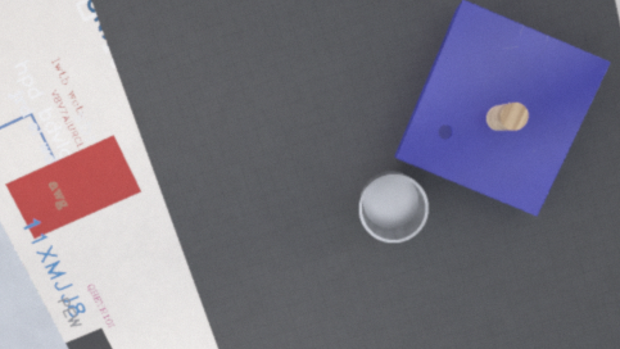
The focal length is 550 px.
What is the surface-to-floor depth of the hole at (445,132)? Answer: approximately 4mm
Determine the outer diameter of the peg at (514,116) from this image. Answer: approximately 18mm
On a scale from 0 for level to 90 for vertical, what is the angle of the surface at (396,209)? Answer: approximately 0 degrees
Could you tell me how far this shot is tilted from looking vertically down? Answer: approximately 7 degrees
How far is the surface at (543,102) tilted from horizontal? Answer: approximately 0 degrees
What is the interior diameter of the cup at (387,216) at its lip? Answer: approximately 46mm
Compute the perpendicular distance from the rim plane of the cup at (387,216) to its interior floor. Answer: approximately 43mm
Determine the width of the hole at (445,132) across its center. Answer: approximately 10mm
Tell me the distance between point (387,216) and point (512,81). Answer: approximately 136mm
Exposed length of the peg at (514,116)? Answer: approximately 42mm
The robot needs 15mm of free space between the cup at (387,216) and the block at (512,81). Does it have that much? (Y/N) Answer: N
